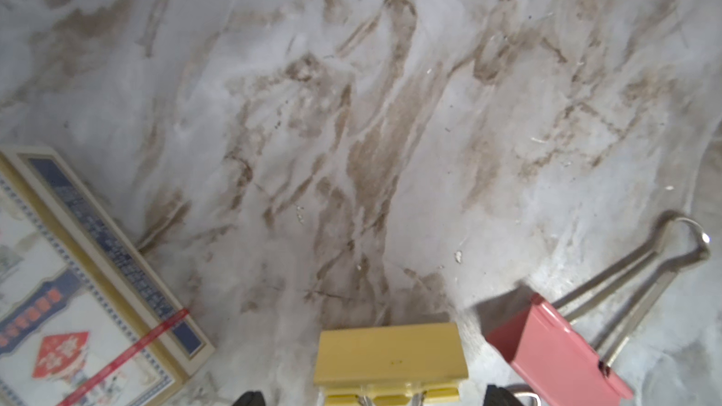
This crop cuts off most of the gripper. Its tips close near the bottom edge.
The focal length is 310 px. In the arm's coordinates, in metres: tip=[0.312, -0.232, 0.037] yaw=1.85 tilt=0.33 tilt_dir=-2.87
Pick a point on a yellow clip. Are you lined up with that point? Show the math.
Yellow clip: pixel (389, 356)
Going straight down, the gripper lands at: (376, 391)
Offset right in the image ≈ 0.004 m
Offset up in the image ≈ 0.010 m
Image right, in the arm's axes = (cos(yaw), sin(yaw)) = (cos(1.85), sin(1.85)) = (-0.276, 0.961)
Image up, in the arm's axes = (-sin(yaw), cos(yaw)) = (-0.961, -0.276)
Move = offset right × image right + offset up × image up = 0.004 × (-0.276, 0.961) + 0.010 × (-0.961, -0.276) = (-0.011, 0.001) m
Target = tip + move = (0.312, -0.232) + (-0.011, 0.001) = (0.301, -0.231) m
Length of the move = √((-0.011)² + 0.001²) = 0.011 m
Lined up (within 0.02 m)? 0.011 < 0.02, so yes
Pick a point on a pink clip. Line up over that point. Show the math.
Pink clip: pixel (561, 358)
Going straight down, the gripper lands at: (376, 391)
Offset right in the image ≈ 0.063 m
Offset up in the image ≈ 0.008 m
Image right, in the arm's axes = (cos(yaw), sin(yaw)) = (cos(1.85), sin(1.85)) = (-0.276, 0.961)
Image up, in the arm's axes = (-sin(yaw), cos(yaw)) = (-0.961, -0.276)
Move = offset right × image right + offset up × image up = 0.063 × (-0.276, 0.961) + 0.008 × (-0.961, -0.276) = (-0.025, 0.058) m
Target = tip + move = (0.312, -0.232) + (-0.025, 0.058) = (0.287, -0.174) m
Length of the move = √((-0.025)² + 0.058²) = 0.063 m
Lined up before the move (within 0.02 m)? 0.063 ≥ 0.02, so no
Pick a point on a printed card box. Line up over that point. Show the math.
Printed card box: pixel (50, 296)
Going straight down, the gripper lands at: (376, 391)
Offset right in the image ≈ -0.102 m
Offset up in the image ≈ 0.031 m
Image right, in the arm's axes = (cos(yaw), sin(yaw)) = (cos(1.85), sin(1.85)) = (-0.276, 0.961)
Image up, in the arm's axes = (-sin(yaw), cos(yaw)) = (-0.961, -0.276)
Move = offset right × image right + offset up × image up = -0.102 × (-0.276, 0.961) + 0.031 × (-0.961, -0.276) = (-0.002, -0.107) m
Target = tip + move = (0.312, -0.232) + (-0.002, -0.107) = (0.310, -0.339) m
Length of the move = √((-0.002)² + (-0.107)²) = 0.107 m
Lined up before the move (within 0.02 m)? 0.107 ≥ 0.02, so no
